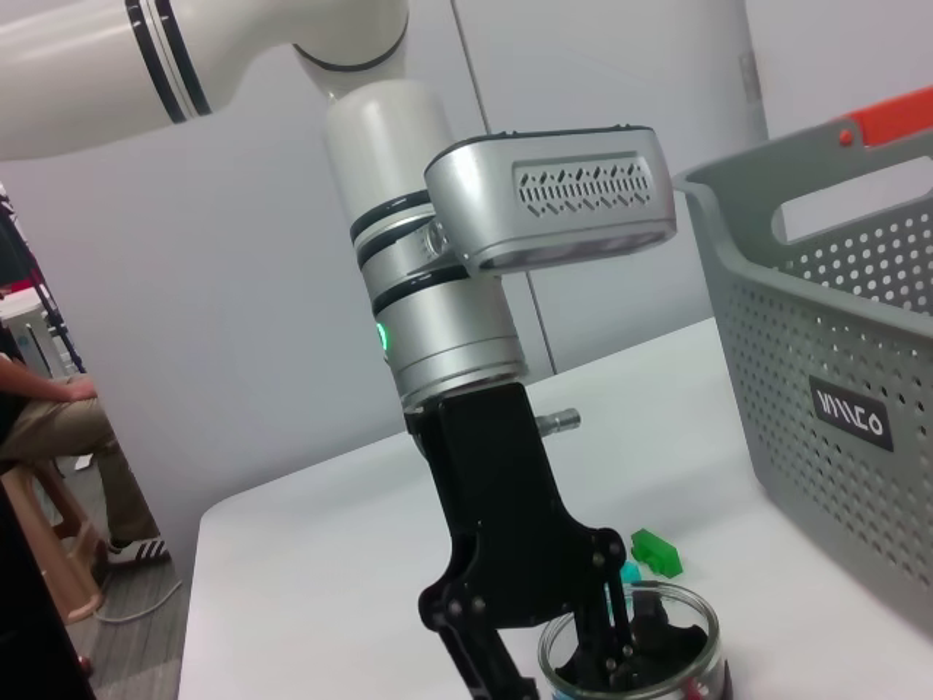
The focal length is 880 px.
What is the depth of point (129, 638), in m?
2.324
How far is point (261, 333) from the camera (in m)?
0.820
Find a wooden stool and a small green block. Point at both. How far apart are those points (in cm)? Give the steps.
Wooden stool: at (66, 568), depth ≈ 248.5 cm
Small green block: at (656, 553), depth ≈ 49.3 cm
Offset across the image ≈ 133.3 cm
Depth offset = 248.5 − 49.3 = 199.2 cm
Straight-line distance = √(offset across the image² + depth offset²) = √(133.3² + 199.2²) = 239.7 cm
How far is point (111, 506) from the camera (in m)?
2.954
